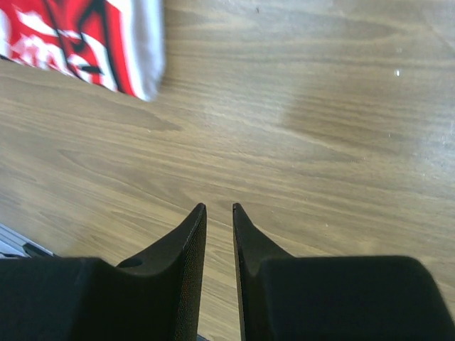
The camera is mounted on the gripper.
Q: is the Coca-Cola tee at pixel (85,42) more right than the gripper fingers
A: Nope
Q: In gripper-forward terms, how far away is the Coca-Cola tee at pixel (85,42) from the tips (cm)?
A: ~12.8 cm
